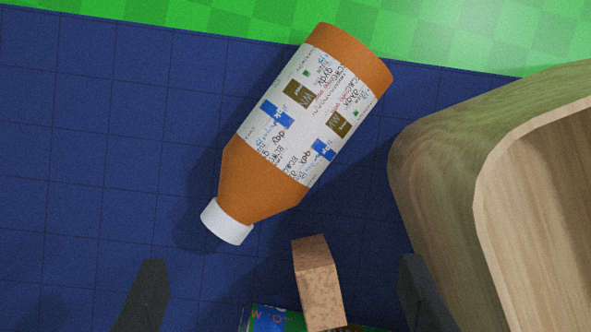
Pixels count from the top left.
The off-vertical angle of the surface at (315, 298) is 90 degrees.
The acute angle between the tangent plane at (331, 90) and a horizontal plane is 2 degrees.
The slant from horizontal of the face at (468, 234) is 90 degrees.
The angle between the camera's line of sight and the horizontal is 83 degrees.
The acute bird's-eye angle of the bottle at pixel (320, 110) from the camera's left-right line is 53 degrees.
